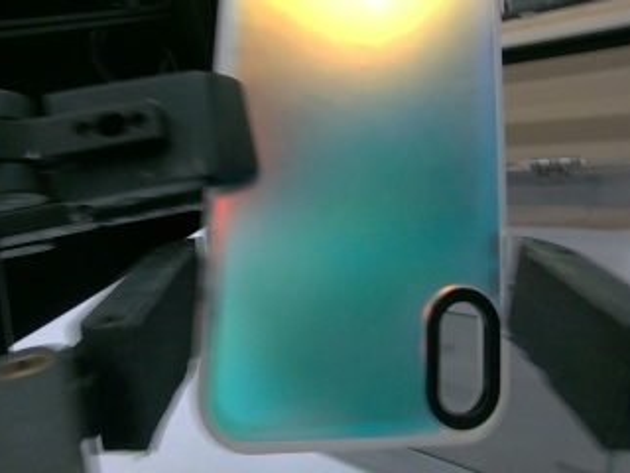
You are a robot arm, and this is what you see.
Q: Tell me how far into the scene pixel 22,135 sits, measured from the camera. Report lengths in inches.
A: The depth is 2.5 inches.
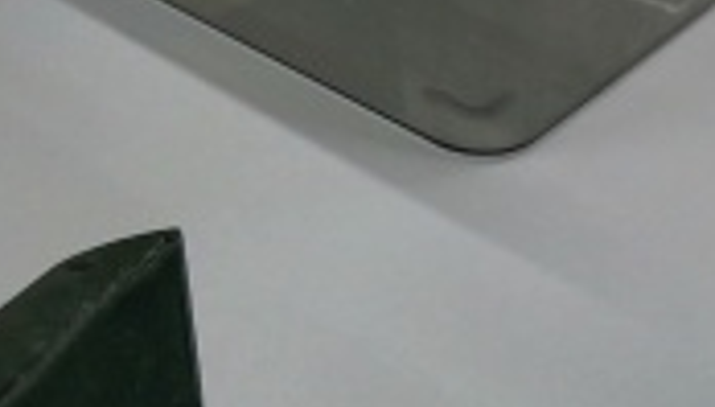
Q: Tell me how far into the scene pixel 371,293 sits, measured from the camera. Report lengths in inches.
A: The depth is 8.4 inches.
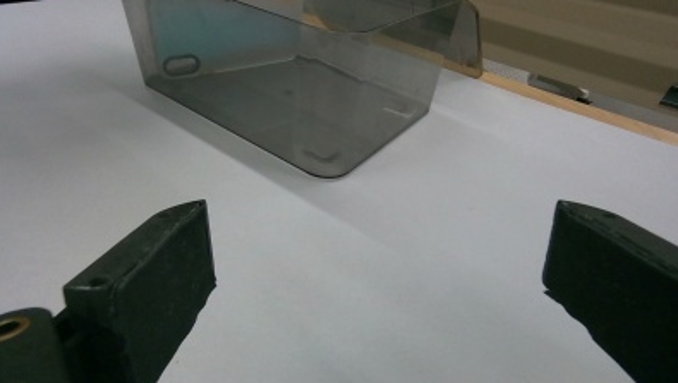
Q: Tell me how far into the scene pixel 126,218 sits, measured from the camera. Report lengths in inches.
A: The depth is 8.3 inches.
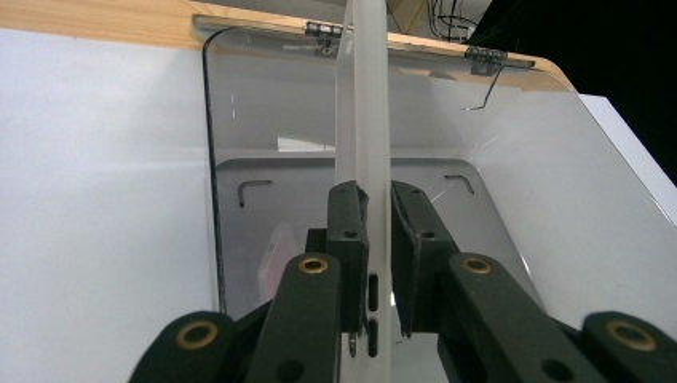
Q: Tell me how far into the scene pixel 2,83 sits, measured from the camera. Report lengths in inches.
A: The depth is 8.2 inches.
